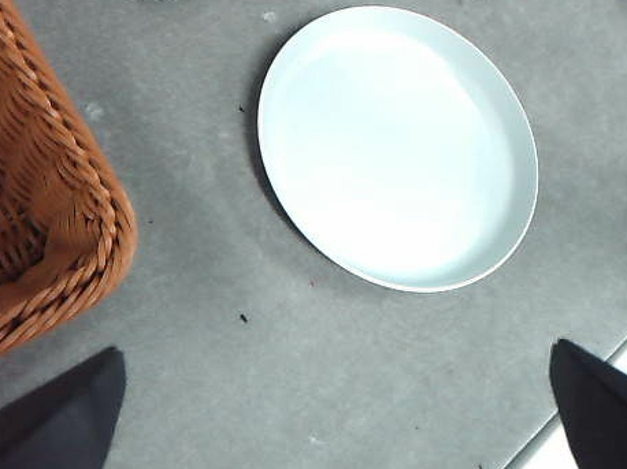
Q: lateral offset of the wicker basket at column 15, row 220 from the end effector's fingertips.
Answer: 0.156 metres left.
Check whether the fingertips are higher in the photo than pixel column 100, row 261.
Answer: No.
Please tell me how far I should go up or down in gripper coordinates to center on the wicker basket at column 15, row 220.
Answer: 0.038 metres down.
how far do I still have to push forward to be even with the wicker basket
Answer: Approximately 0.174 metres.
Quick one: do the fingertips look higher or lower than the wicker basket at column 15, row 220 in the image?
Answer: Lower.
